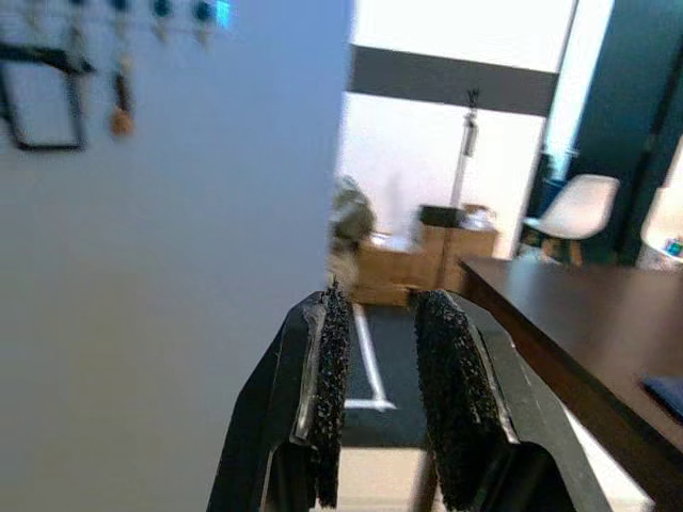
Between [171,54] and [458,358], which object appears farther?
[171,54]

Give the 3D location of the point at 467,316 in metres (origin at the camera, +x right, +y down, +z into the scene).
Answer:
(0.025, 0.013, 0.087)

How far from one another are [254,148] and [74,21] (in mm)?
188

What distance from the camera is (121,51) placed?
15.35 inches

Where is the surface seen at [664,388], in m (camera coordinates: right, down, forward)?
(0.331, 0.139, 0.444)

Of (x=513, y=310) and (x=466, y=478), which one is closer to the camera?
(x=466, y=478)

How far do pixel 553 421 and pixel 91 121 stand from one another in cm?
46.2

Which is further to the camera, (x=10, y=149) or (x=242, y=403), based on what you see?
(x=10, y=149)

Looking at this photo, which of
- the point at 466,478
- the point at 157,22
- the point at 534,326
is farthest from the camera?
the point at 534,326

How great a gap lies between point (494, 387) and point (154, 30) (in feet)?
1.416

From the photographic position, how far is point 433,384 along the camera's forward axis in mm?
92

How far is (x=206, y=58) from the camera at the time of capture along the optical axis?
15.64 inches

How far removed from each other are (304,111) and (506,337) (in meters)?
0.376

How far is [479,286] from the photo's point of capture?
2.489 ft

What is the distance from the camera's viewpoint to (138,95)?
0.403 metres

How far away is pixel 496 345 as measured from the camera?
0.080m

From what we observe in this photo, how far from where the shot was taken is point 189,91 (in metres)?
0.405

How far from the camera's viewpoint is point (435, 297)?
0.099m

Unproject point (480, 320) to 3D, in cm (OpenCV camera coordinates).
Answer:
(2.8, 1.3, 8.6)

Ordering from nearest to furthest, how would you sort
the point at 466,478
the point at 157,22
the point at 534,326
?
1. the point at 466,478
2. the point at 157,22
3. the point at 534,326

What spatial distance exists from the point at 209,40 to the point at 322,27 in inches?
4.10

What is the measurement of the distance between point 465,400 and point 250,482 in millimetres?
37

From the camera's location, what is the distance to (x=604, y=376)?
1.540 feet
